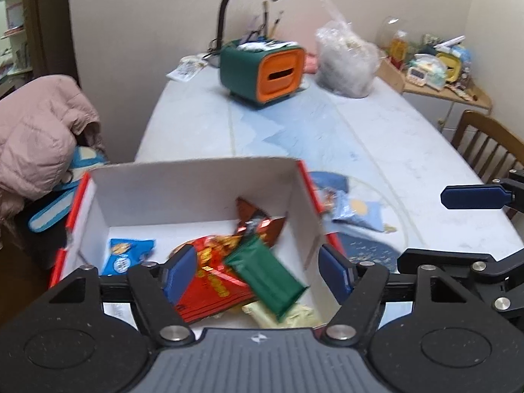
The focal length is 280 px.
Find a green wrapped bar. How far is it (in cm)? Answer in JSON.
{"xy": [267, 280], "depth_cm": 27.4}
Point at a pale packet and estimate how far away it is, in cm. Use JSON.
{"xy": [299, 317], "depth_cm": 26.7}
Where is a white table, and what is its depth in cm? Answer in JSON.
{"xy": [394, 134], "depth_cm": 66.7}
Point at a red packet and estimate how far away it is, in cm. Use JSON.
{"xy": [212, 278], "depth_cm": 26.8}
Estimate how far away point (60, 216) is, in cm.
71.8
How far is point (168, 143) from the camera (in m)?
0.551
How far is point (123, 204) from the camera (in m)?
0.356
